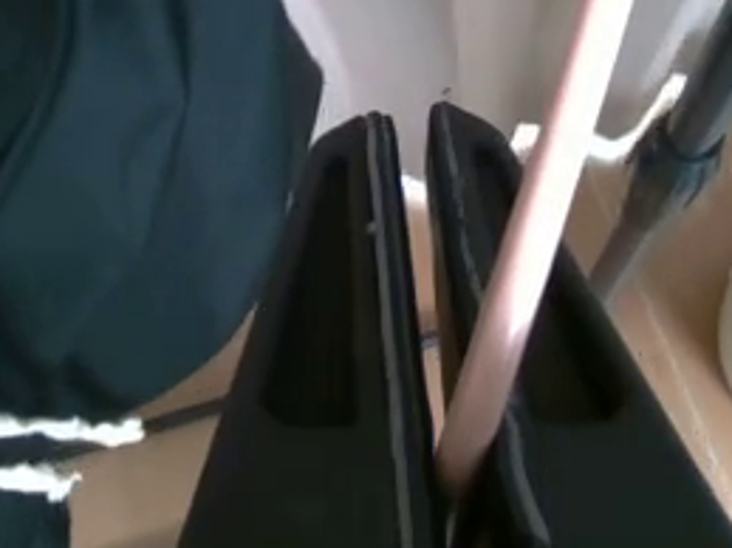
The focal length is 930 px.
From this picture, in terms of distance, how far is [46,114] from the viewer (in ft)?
0.938

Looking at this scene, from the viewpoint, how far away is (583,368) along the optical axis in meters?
0.096

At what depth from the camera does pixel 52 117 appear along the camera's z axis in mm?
289

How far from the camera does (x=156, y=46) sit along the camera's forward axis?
33.2 cm

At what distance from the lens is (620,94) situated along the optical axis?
41.41 inches

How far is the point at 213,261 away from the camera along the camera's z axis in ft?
1.375

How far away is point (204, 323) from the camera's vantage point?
17.31 inches

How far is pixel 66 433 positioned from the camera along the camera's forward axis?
36.2 cm

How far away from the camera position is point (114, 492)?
1.122m
